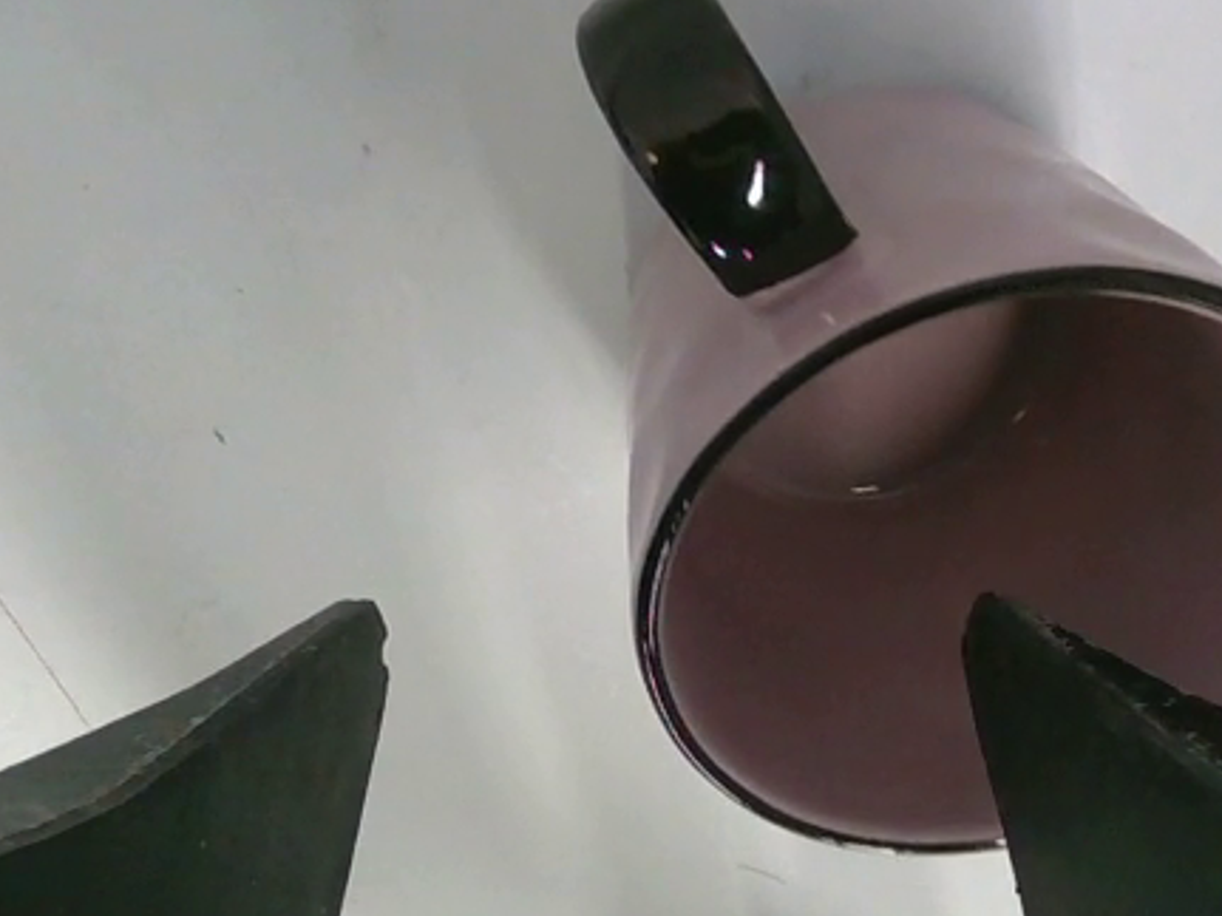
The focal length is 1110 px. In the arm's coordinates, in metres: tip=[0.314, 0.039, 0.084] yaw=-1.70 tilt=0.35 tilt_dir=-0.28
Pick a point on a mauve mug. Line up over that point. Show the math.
Mauve mug: pixel (937, 375)
Where the gripper would land: (673, 620)
Error right in the picture ~ 0.052 m
Error up in the picture ~ 0.005 m
Picture right, in the arm's axes = (cos(yaw), sin(yaw)) = (cos(-1.70), sin(-1.70)) = (-0.129, -0.992)
Picture up, in the arm's axes = (-sin(yaw), cos(yaw)) = (0.992, -0.129)
Move = error right * picture right + error up * picture up = 0.052 * (-0.129, -0.992) + 0.005 * (0.992, -0.129) = (-0.002, -0.052) m
Target = tip + move = (0.314, 0.039) + (-0.002, -0.052) = (0.312, -0.013) m
Length of the move = sqrt((-0.002)**2 + (-0.052)**2) = 0.052 m
Lined up before the move (within 0.02 m)? 0.052 >= 0.02, so no
